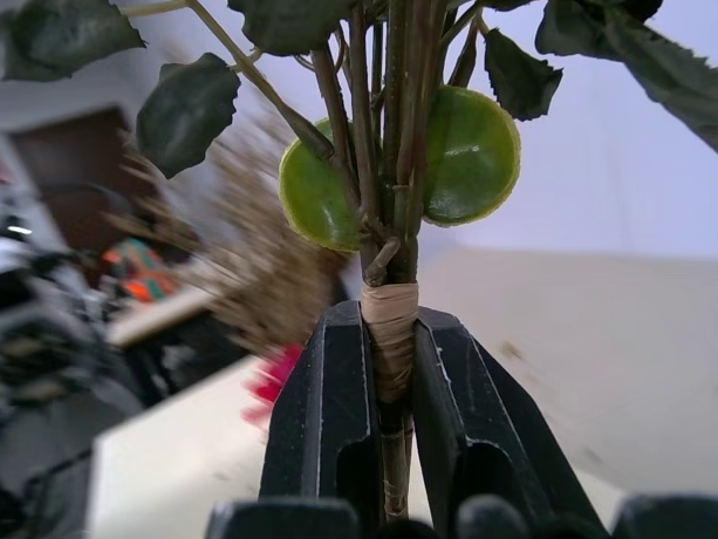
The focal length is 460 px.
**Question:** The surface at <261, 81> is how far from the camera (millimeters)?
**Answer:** 99 mm.

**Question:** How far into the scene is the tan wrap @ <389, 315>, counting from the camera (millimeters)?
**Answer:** 85 mm.

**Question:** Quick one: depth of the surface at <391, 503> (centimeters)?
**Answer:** 8.7 cm.

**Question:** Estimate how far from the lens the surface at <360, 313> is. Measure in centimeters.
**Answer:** 8.8 cm.

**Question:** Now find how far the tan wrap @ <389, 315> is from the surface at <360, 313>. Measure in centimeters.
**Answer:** 0.7 cm.

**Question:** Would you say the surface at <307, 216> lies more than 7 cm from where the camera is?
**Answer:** Yep.

